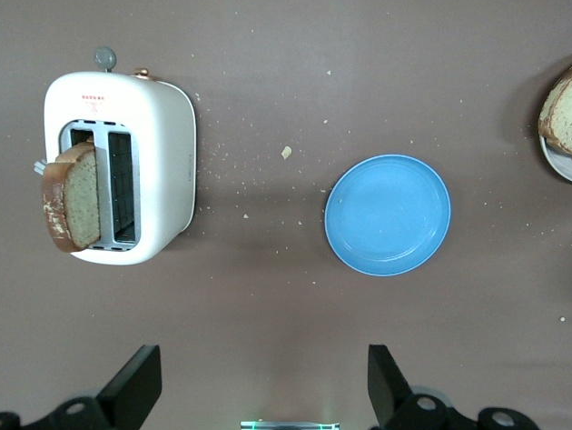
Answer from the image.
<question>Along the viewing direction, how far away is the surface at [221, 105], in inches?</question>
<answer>20.9 in</answer>
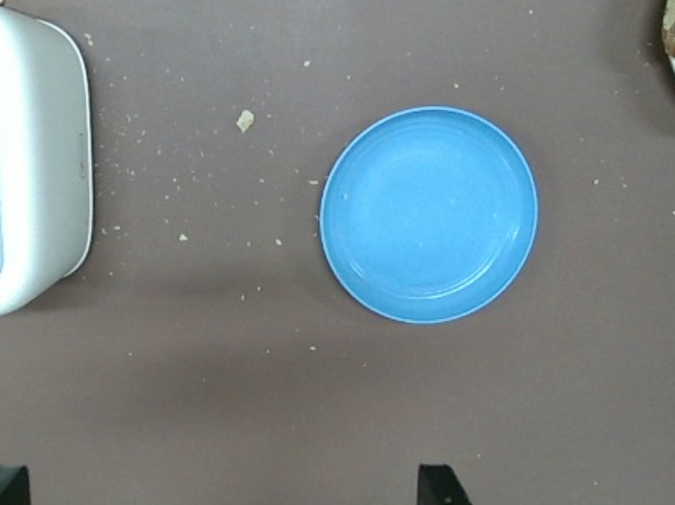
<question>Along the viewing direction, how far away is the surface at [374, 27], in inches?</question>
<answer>23.0 in</answer>
